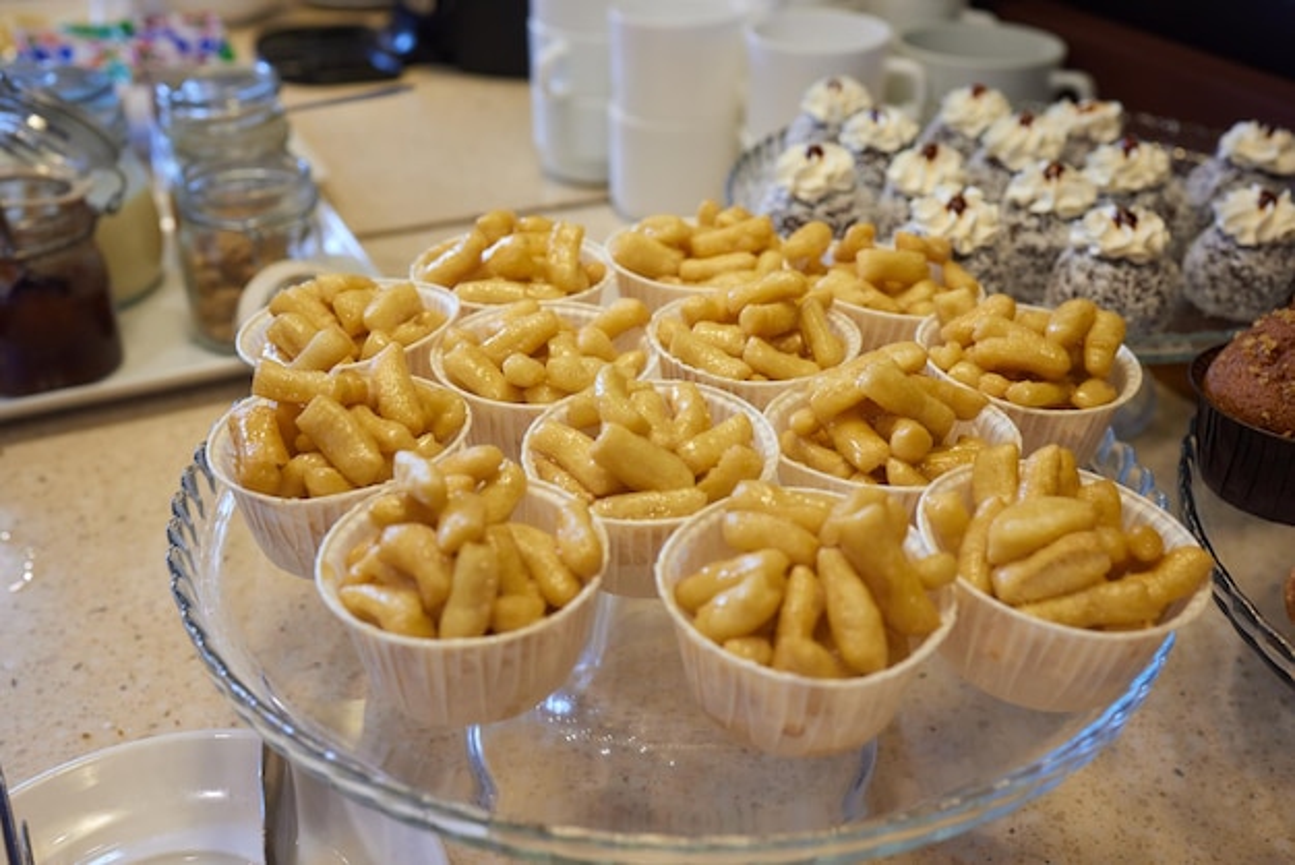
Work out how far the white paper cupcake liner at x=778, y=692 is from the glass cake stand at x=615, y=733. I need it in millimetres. roughly 74 mm
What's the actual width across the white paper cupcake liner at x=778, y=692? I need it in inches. roughly 2.7 in
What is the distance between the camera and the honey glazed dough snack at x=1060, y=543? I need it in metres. roughly 0.484 m
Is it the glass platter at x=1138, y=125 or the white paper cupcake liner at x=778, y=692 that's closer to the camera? the white paper cupcake liner
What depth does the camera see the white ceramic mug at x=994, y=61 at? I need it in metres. roughly 0.910 m
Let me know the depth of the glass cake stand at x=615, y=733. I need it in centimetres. roughly 52.0 cm
